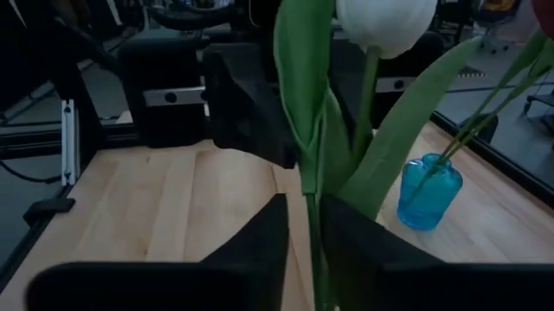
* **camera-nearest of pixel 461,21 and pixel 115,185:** pixel 115,185
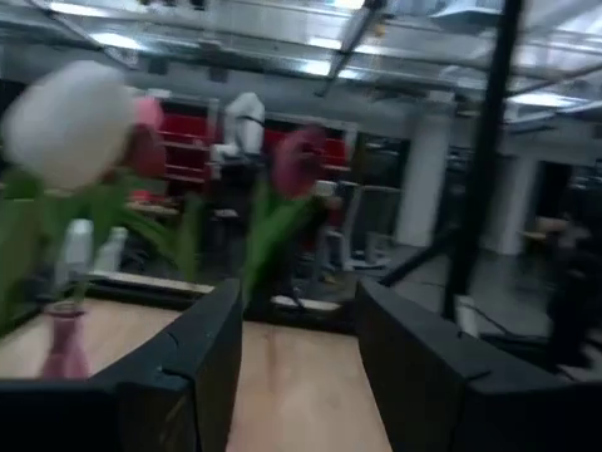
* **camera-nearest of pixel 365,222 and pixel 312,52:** pixel 365,222
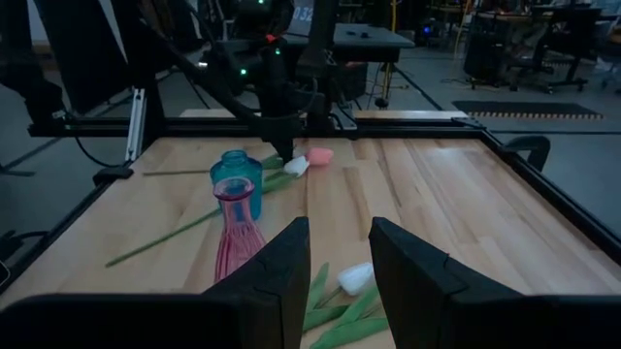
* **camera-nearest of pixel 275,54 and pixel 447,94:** pixel 275,54
